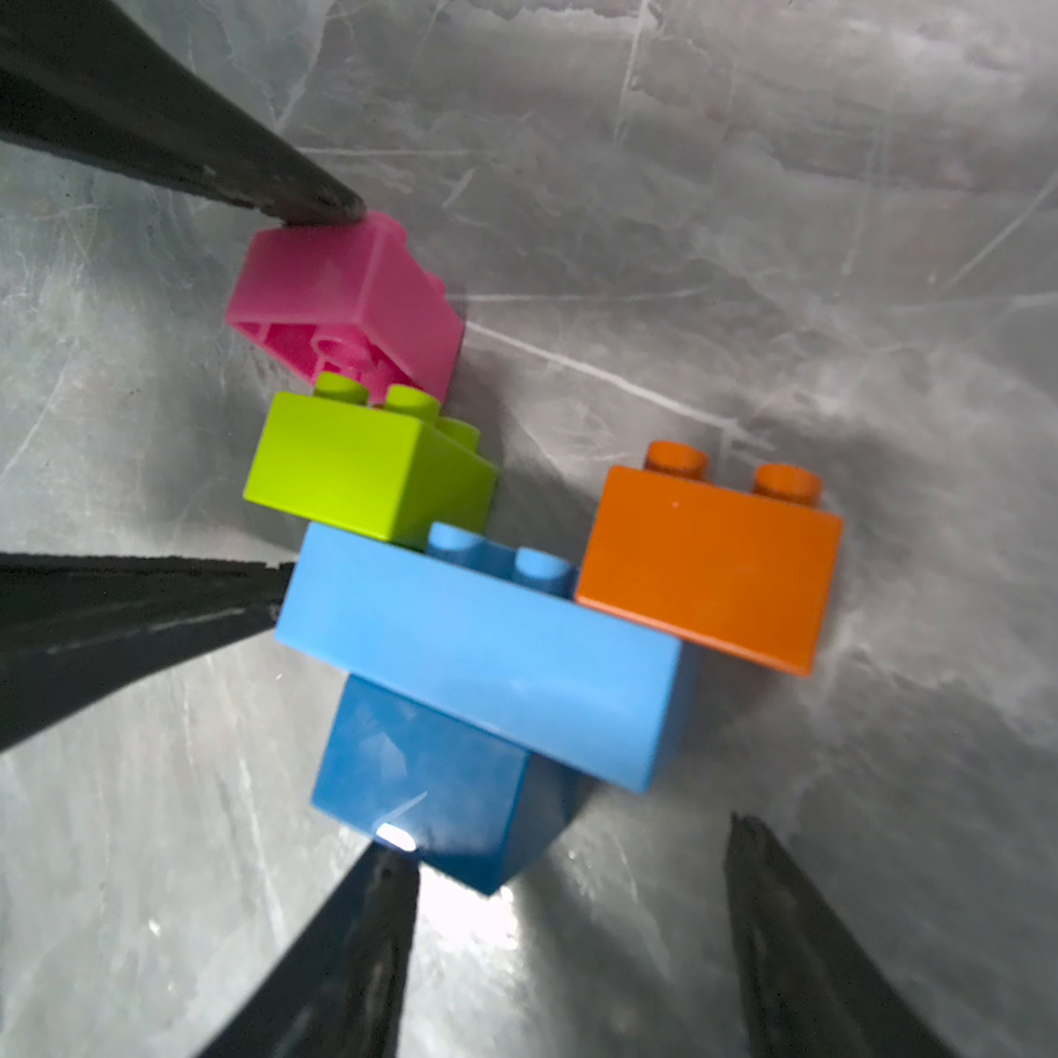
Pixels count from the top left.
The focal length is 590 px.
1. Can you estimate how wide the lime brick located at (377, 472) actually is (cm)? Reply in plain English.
The real width of the lime brick located at (377, 472) is roughly 2.6 cm.
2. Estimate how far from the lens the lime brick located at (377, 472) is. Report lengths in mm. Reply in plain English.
Looking through the camera, the lime brick located at (377, 472) is about 91 mm away.
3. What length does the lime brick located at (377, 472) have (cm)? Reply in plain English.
The estimate for the length of the lime brick located at (377, 472) is 4.1 cm.
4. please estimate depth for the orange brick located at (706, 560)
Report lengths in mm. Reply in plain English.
The z-distance from the camera to the orange brick located at (706, 560) is 74 mm.
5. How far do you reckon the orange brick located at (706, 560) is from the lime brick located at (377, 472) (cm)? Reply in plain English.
The distance from the orange brick located at (706, 560) to the lime brick located at (377, 472) is 5.0 cm.
